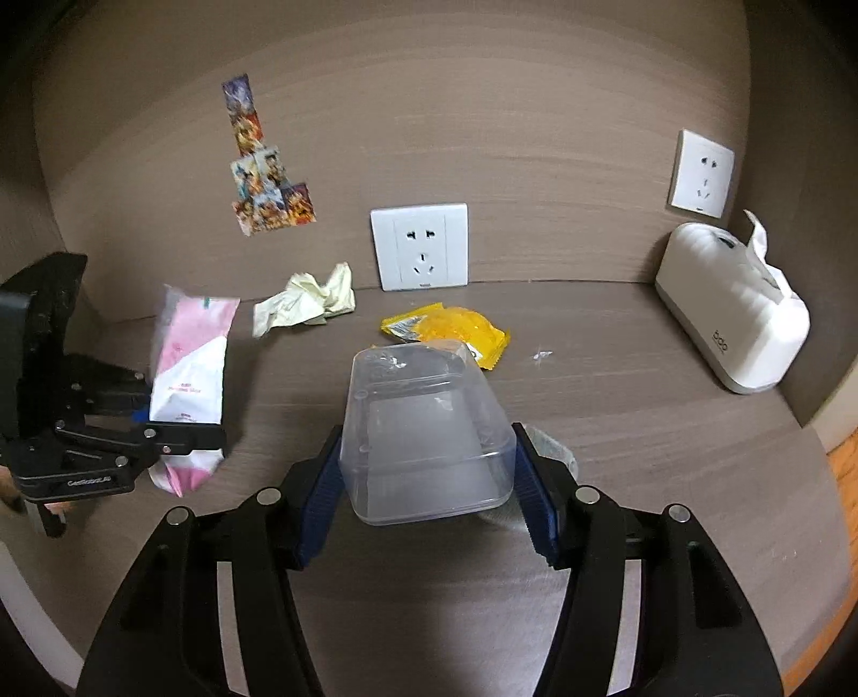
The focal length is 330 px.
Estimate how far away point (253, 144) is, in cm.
22.0
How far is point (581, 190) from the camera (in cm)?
25.2
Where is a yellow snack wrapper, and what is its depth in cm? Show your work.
Location: (427, 323)
Edges: (403, 313), (504, 349)
Span in pixels = √((504 − 403)² + (349 − 313)²) = 107 px
Real span ≈ 9.1 cm
Distance from the camera = focal length × real span ÷ span in pixels = 330 × 9.1 ÷ 107 = 28.1 cm
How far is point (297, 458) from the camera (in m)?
0.197
